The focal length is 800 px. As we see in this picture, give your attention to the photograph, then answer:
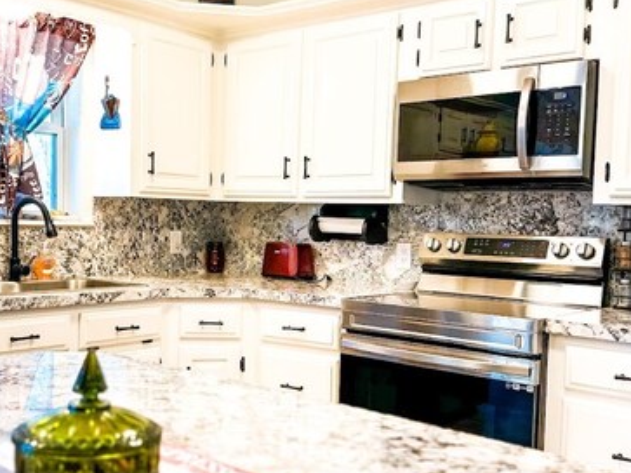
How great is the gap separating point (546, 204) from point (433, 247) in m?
0.52

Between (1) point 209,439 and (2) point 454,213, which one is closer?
(1) point 209,439

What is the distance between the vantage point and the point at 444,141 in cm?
335

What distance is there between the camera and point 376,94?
359 cm

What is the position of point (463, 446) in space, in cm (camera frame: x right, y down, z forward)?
(21, 30, 115)

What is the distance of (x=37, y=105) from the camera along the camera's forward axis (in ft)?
11.9

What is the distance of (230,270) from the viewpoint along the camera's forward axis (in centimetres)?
448

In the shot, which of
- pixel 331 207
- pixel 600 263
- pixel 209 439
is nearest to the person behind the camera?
pixel 209 439

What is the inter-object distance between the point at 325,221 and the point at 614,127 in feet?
4.74

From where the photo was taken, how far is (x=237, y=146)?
4.04 meters

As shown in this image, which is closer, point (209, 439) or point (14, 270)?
point (209, 439)

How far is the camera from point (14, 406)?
1.29 m

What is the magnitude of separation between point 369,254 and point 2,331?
5.94 feet

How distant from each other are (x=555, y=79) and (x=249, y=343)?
5.51ft

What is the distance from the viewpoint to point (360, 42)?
364 centimetres

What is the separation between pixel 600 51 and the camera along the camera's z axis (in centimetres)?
304

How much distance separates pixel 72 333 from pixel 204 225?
60.8 inches

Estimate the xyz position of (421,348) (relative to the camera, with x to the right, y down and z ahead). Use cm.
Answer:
(40, 42, 303)

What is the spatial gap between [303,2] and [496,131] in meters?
1.12

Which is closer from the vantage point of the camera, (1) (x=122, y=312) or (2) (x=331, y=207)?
(1) (x=122, y=312)

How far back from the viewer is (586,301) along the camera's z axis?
321 cm

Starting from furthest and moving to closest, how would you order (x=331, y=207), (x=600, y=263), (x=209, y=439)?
(x=331, y=207) → (x=600, y=263) → (x=209, y=439)

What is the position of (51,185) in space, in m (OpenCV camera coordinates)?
(-1.32, -0.26, 3.95)
